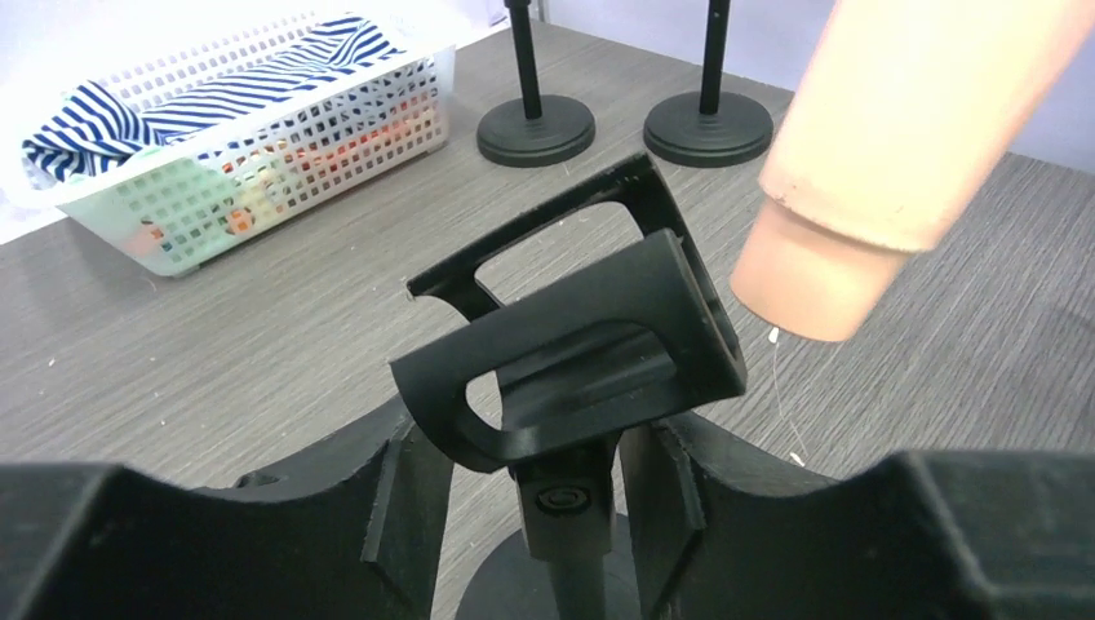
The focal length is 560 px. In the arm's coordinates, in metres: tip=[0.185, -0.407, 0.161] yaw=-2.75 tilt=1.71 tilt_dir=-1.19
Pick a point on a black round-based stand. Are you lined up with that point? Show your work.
Black round-based stand: pixel (508, 594)
Going straight down, the gripper lands at: (570, 594)
Error right in the image ≈ -0.027 m
Error up in the image ≈ -0.001 m
Image right, in the arm's axes = (cos(yaw), sin(yaw)) = (cos(-2.75), sin(-2.75)) = (-0.924, -0.382)
Image up, in the arm's axes = (-sin(yaw), cos(yaw)) = (0.382, -0.924)
Move = error right · image right + error up · image up = -0.027 · (-0.924, -0.382) + (-0.001) · (0.382, -0.924) = (0.025, 0.011) m
Goal = tip + move = (0.185, -0.407) + (0.025, 0.011) = (0.210, -0.396) m
Length of the move = √(0.025² + 0.011²) = 0.027 m
Lined up (within 0.02 m)? 0.027 ≥ 0.02, so no
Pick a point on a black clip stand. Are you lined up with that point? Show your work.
Black clip stand: pixel (606, 361)
Going straight down, the gripper lands at: (570, 594)
Error right in the image ≈ 0.016 m
Error up in the image ≈ -0.035 m (as if seen from straight overhead; perspective puts the point's pixel above the landing spot)
Image right, in the arm's axes = (cos(yaw), sin(yaw)) = (cos(-2.75), sin(-2.75)) = (-0.924, -0.382)
Image up, in the arm's axes = (-sin(yaw), cos(yaw)) = (0.382, -0.924)
Move = error right · image right + error up · image up = 0.016 · (-0.924, -0.382) + (-0.035) · (0.382, -0.924) = (-0.028, 0.026) m
Goal = tip + move = (0.185, -0.407) + (-0.028, 0.026) = (0.157, -0.381) m
Length of the move = √((-0.028)² + 0.026²) = 0.038 m
Lined up (within 0.02 m)? 0.038 ≥ 0.02, so no
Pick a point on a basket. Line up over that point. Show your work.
Basket: pixel (203, 193)
Going straight down, the gripper lands at: (570, 594)
Error right in the image ≈ -0.249 m
Error up in the image ≈ 0.251 m
Image right, in the arm's axes = (cos(yaw), sin(yaw)) = (cos(-2.75), sin(-2.75)) = (-0.924, -0.382)
Image up, in the arm's axes = (-sin(yaw), cos(yaw)) = (0.382, -0.924)
Move = error right · image right + error up · image up = -0.249 · (-0.924, -0.382) + 0.251 · (0.382, -0.924) = (0.326, -0.137) m
Goal = tip + move = (0.185, -0.407) + (0.326, -0.137) = (0.511, -0.544) m
Length of the move = √(0.326² + (-0.137)²) = 0.354 m
Lined up to begin with (within 0.02 m)? 0.354 ≥ 0.02, so no
